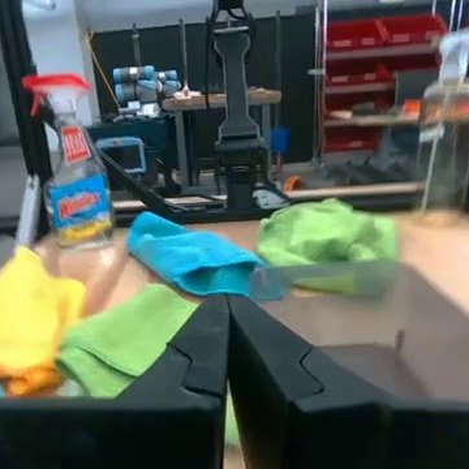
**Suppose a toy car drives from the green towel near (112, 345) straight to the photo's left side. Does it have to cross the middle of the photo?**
no

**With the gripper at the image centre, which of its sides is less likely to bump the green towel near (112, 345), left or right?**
right

